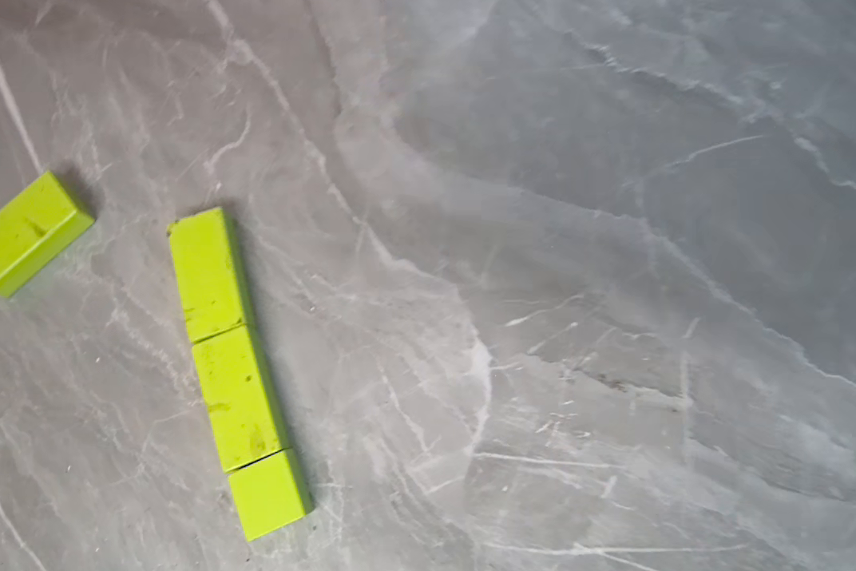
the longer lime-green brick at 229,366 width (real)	32 mm
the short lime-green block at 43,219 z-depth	283 mm
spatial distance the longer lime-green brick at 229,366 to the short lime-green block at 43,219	129 mm
